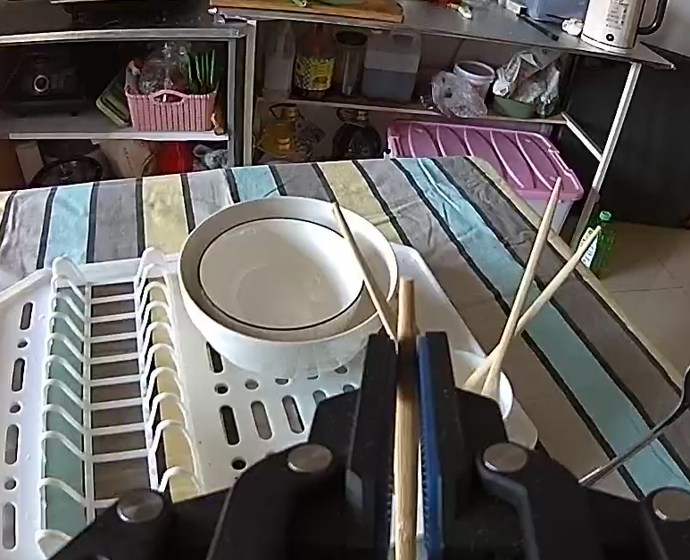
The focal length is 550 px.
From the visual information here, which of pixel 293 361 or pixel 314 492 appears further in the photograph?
pixel 293 361

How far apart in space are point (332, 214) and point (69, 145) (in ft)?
4.215

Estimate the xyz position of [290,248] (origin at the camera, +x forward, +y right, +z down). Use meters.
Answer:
(0.422, -0.042, -0.024)

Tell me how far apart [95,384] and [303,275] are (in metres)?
0.179

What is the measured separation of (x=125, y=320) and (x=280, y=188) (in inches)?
9.46

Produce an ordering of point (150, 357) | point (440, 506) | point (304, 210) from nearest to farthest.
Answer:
point (440, 506) < point (150, 357) < point (304, 210)

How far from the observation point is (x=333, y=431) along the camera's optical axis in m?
0.094

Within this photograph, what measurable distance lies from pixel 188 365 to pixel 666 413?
383 mm

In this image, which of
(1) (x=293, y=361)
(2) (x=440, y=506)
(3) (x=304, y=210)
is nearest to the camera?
(2) (x=440, y=506)

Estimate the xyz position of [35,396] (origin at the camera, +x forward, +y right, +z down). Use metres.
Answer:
(0.350, -0.226, 0.091)

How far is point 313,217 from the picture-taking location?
429mm

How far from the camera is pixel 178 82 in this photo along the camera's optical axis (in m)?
1.178

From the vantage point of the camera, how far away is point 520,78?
59.62 inches

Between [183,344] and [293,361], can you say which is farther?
[183,344]

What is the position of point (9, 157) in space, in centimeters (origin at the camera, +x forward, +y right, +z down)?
(131.7, -95.9, -30.8)

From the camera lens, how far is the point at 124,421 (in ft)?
1.151

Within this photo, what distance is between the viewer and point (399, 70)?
149.2 cm

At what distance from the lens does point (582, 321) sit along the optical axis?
18.69 inches

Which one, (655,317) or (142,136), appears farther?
(655,317)

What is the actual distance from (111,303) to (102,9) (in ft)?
3.077

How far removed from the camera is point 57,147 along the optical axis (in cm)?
139.3

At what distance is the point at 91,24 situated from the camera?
103.5cm

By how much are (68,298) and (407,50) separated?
1305 mm
